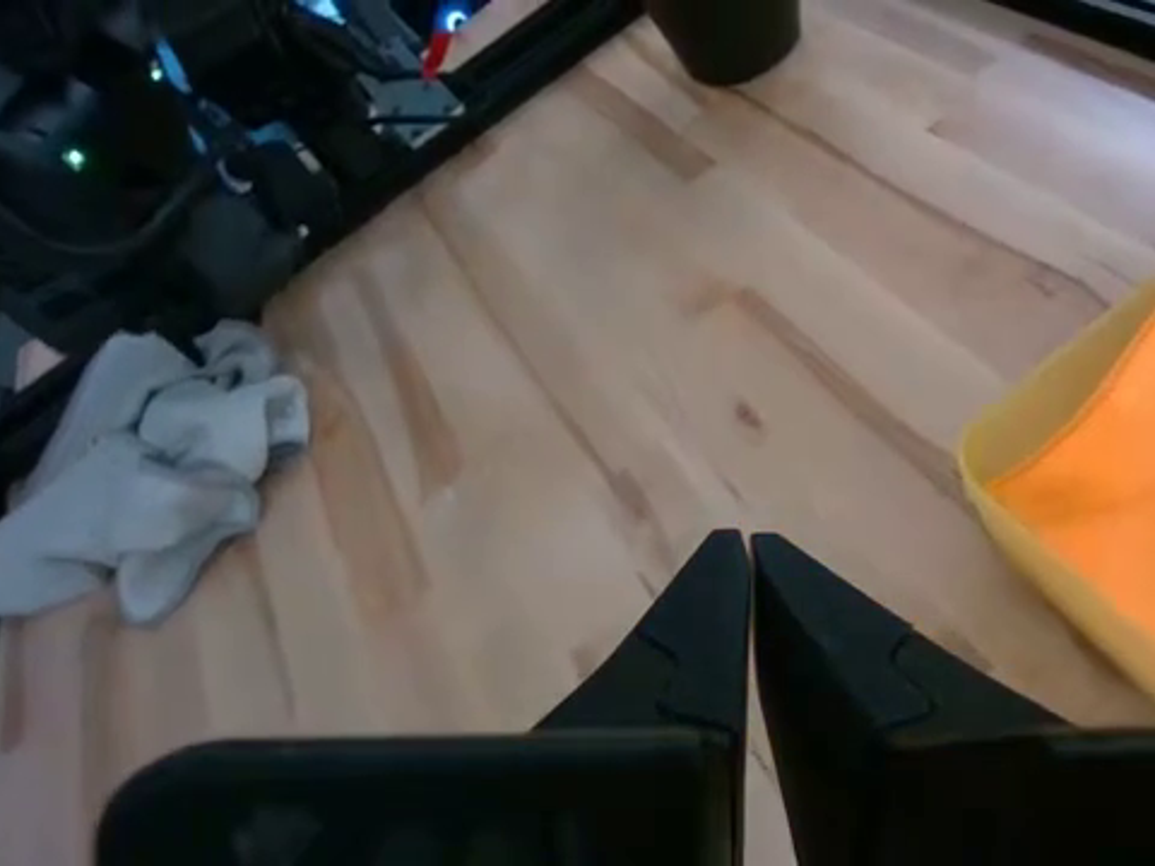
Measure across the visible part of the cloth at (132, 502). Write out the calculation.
Physical size ≈ 20.1 cm
Edges: (67, 601), (249, 328)
Size in the image = √((249 - 67)² + (601 - 328)²) = 328 px
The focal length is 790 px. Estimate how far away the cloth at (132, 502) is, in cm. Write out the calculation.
Distance from the camera = focal length · physical size / size in the image = 790 · 20.1 / 328 = 48.4 cm
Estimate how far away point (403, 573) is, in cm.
39.7
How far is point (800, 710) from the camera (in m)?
0.08
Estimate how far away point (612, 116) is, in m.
0.55
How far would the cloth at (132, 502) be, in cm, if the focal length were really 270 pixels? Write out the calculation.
Distance from the camera = focal length · physical size / size in the image = 270 · 20.1 / 328 = 16.5 cm
